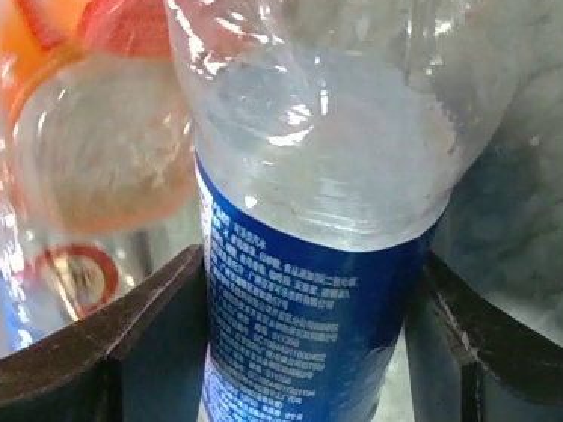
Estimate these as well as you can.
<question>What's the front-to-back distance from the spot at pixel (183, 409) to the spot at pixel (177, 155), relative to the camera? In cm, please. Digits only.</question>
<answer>14.0</answer>
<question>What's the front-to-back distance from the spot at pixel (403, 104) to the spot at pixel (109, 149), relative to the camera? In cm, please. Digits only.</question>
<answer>14.2</answer>
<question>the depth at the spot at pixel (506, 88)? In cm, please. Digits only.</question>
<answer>12.8</answer>
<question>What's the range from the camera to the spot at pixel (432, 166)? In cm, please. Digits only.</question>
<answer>10.5</answer>
